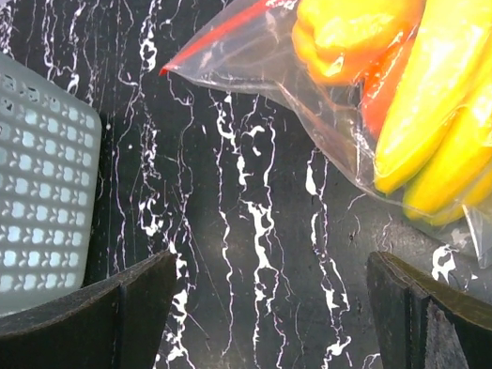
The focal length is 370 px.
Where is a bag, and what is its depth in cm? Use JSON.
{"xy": [445, 96], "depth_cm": 17.6}
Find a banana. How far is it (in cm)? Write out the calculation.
Location: (455, 25)
Edges: (402, 77), (463, 97)
Apparent size = sqrt((463 - 402)^2 + (97 - 77)^2) = 64 px
Real size ≈ 3.2 cm
Depth = focal length * real size / apparent size = 370 * 3.2 / 64 = 18.5 cm
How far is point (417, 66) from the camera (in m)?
0.184
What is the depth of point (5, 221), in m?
0.328
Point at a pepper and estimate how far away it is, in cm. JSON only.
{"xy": [345, 27], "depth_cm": 22.3}
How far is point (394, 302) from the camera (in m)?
0.114
